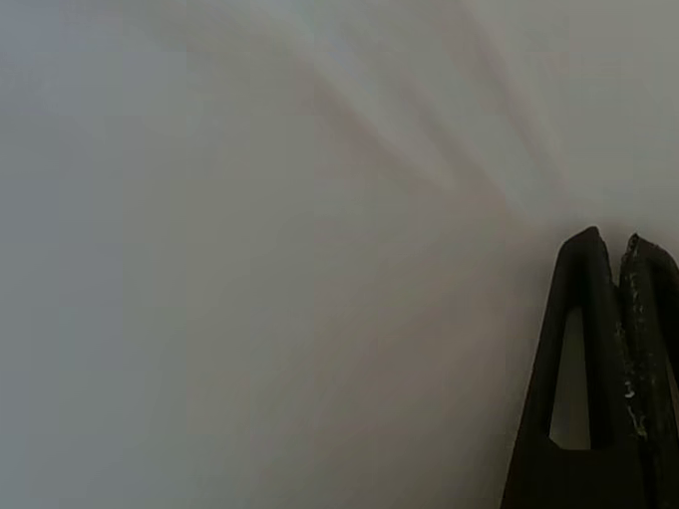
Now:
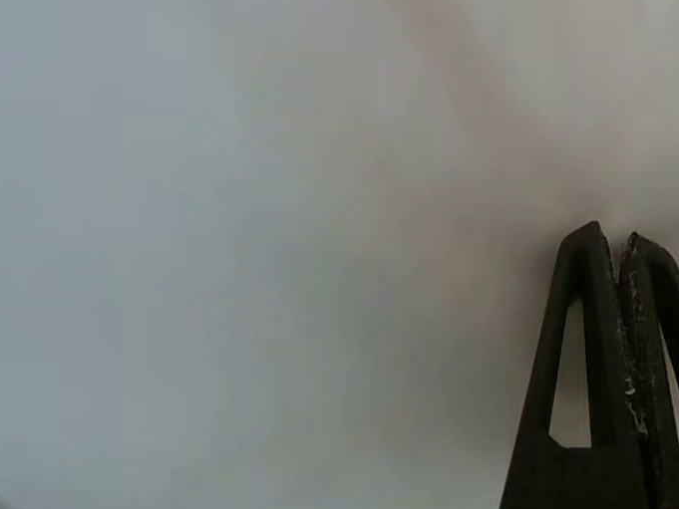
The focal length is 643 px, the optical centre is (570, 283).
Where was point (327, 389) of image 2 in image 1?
out of view
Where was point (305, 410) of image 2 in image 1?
out of view
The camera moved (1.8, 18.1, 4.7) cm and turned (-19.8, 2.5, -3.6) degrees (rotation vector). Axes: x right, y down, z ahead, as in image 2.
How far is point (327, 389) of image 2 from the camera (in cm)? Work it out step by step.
Same point in image 1: out of view, so can't triangulate
Estimated depth ≈ 18.0 cm
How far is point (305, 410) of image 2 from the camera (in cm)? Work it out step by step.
Same point in image 1: out of view, so can't triangulate
Estimated depth ≈ 18.1 cm
